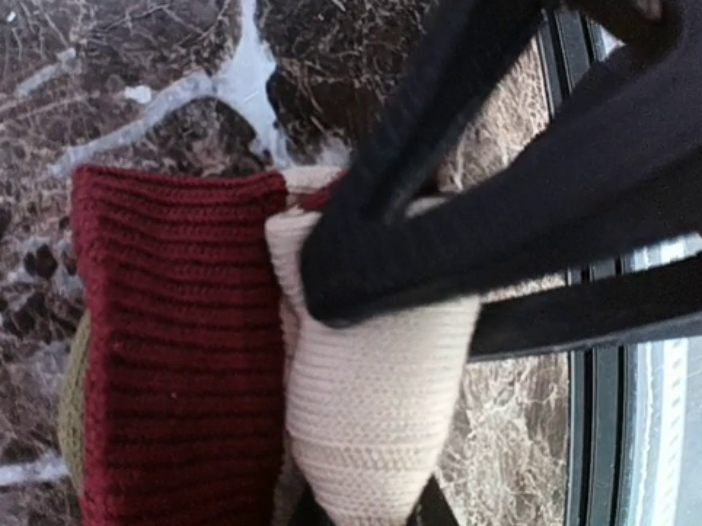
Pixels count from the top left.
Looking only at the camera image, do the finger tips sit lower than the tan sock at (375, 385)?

Yes.

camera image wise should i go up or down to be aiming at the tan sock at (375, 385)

Up in the wrist-cam view.

